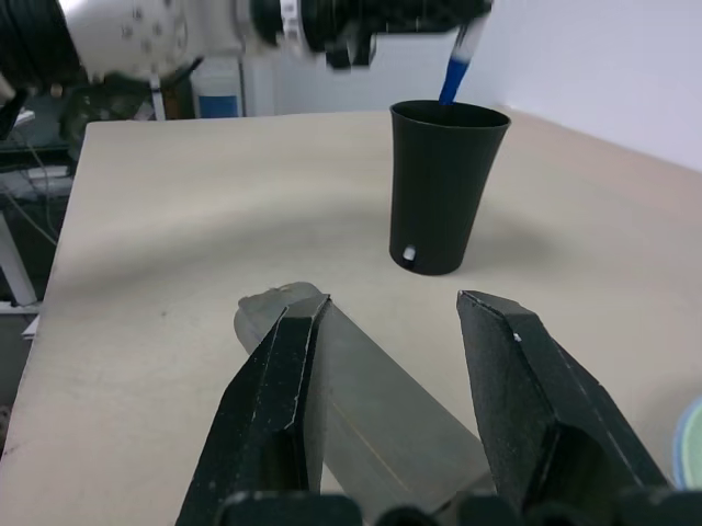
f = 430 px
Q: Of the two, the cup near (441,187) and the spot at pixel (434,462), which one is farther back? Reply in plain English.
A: Between the spot at pixel (434,462) and the cup near (441,187), the one that lies farther from the camera is the cup near (441,187).
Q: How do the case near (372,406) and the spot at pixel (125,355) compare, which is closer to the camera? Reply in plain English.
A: Measured from the camera, the closer of the case near (372,406) and the spot at pixel (125,355) is the case near (372,406).
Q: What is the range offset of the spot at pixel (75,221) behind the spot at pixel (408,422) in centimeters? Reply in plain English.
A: In this image, the spot at pixel (75,221) is behind the spot at pixel (408,422) by roughly 17.4 centimetres.
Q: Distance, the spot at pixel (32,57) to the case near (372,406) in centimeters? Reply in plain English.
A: The estimated distance from the case near (372,406) to the spot at pixel (32,57) is 24.4 centimetres.
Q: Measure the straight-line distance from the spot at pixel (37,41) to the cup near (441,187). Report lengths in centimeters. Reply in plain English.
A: The actual distance between the spot at pixel (37,41) and the cup near (441,187) is close to 23.6 centimetres.
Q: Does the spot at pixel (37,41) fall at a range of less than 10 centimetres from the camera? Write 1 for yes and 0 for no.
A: 0
